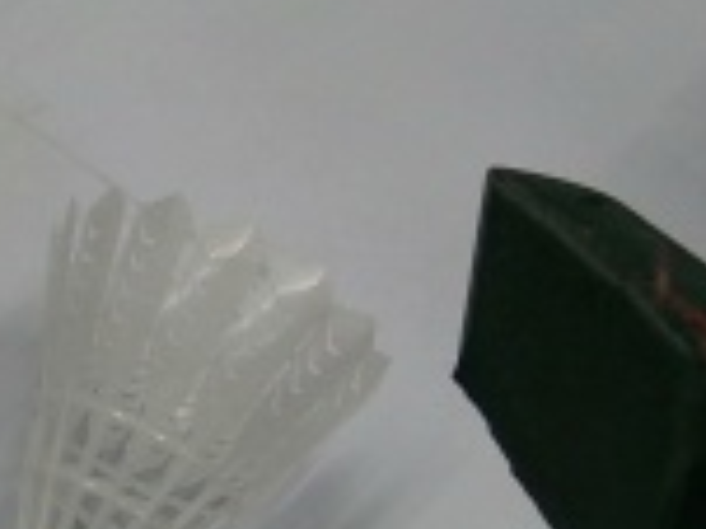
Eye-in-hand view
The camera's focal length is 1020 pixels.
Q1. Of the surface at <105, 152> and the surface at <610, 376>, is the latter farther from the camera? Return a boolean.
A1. False

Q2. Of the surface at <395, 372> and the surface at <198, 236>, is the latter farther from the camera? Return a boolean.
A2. False

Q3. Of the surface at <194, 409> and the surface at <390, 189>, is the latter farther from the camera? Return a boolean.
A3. True

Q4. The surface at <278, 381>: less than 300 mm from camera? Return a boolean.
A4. True

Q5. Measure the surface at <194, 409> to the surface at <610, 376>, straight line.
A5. Close to 87 mm.

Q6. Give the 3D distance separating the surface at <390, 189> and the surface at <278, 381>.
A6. The distance is about 111 mm.

